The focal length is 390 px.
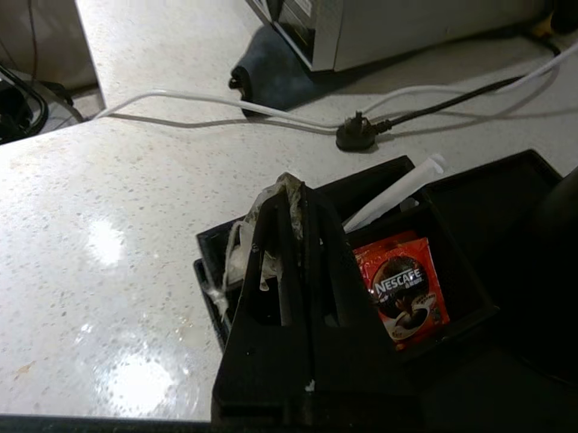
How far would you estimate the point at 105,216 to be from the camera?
34.1 cm

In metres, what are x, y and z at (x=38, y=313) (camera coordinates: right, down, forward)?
(-0.199, 0.077, 0.291)

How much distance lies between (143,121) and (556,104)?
1.533 ft

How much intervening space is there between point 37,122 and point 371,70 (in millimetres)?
1145

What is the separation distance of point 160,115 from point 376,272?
28.7cm

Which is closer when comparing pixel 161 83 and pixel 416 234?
pixel 416 234

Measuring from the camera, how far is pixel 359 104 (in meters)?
0.437

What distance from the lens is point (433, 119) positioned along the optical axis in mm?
437

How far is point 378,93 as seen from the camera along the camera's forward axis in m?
0.446

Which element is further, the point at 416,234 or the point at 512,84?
the point at 512,84

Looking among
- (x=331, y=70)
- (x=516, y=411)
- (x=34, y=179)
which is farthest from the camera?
(x=331, y=70)

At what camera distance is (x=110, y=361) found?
27.3 cm

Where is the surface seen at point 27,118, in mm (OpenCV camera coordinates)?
(-838, -316, 1177)

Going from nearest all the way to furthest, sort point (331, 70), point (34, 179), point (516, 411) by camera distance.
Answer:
point (516, 411)
point (34, 179)
point (331, 70)

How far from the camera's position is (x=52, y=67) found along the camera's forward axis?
1.286 meters

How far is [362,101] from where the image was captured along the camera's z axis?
0.439 m

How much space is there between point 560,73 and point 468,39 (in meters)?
0.115

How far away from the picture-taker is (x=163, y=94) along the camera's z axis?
417 millimetres

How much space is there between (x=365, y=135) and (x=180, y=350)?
0.266 m

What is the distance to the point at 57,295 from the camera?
299 mm

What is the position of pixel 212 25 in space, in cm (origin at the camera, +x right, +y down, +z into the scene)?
(-10.2, -25.3, 50.3)

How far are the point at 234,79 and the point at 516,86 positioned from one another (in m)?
0.301

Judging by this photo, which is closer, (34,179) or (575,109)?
(34,179)
